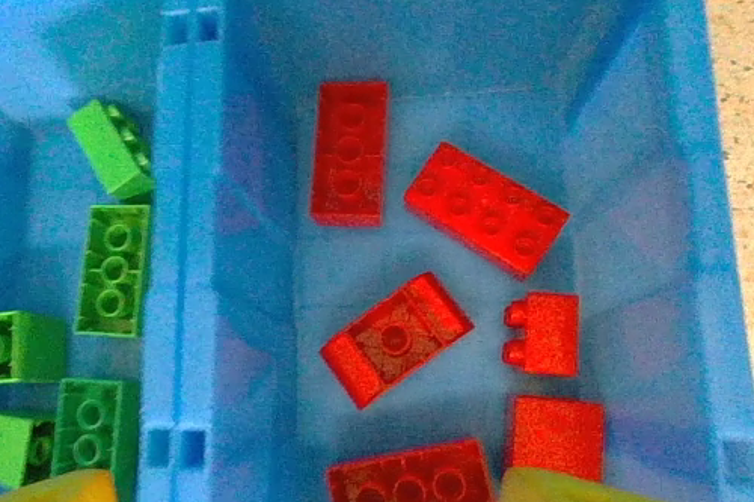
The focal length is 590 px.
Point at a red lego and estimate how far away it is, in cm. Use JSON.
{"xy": [465, 198], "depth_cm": 25.5}
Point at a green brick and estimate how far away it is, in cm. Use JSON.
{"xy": [2, 348], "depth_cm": 26.6}
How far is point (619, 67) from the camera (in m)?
0.198
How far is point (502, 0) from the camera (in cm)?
21.5
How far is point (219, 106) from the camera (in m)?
0.188
